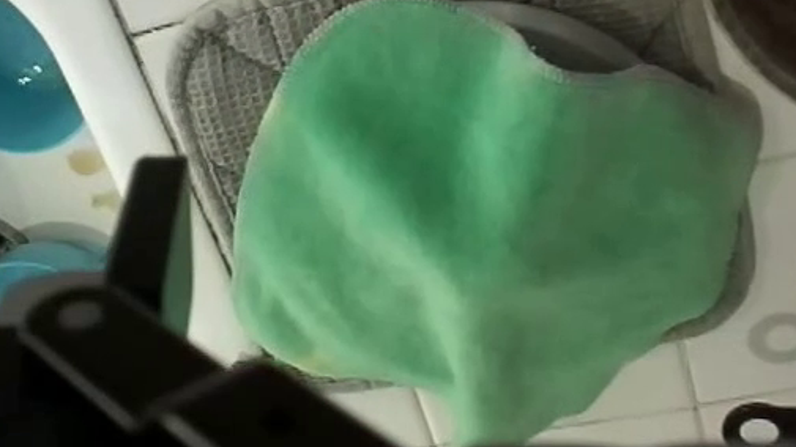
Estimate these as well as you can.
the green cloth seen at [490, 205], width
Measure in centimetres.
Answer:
18 cm
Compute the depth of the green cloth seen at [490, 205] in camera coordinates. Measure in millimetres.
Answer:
373 mm
